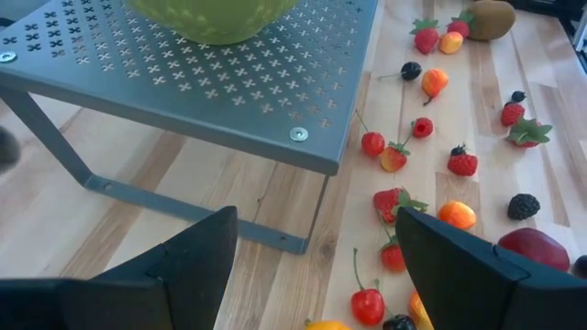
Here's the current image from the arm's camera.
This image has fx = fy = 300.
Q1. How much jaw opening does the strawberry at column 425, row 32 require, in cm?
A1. Probably around 3.4 centimetres.

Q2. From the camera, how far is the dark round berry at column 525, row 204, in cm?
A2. The camera is 28.6 centimetres from the dark round berry at column 525, row 204.

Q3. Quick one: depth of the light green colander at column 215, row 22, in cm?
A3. Approximately 13.9 centimetres.

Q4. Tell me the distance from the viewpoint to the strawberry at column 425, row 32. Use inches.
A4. 17.4 inches or so.

